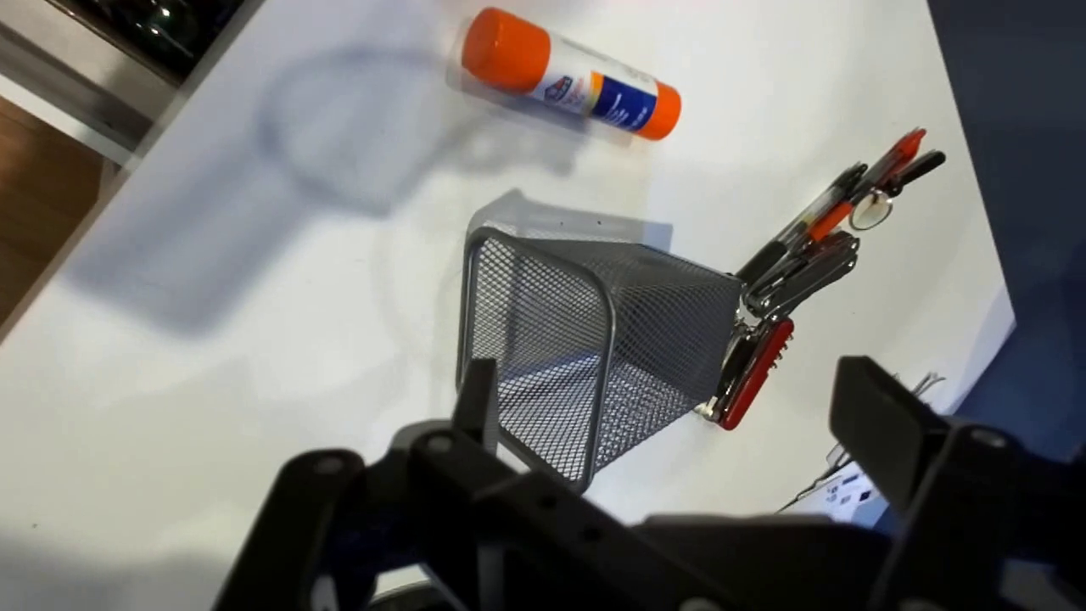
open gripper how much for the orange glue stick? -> Somewhere near 1.1 inches.
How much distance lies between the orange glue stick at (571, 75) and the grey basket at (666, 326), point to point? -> Roughly 4.5 inches.
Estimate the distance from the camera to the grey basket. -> Around 10.5 inches.
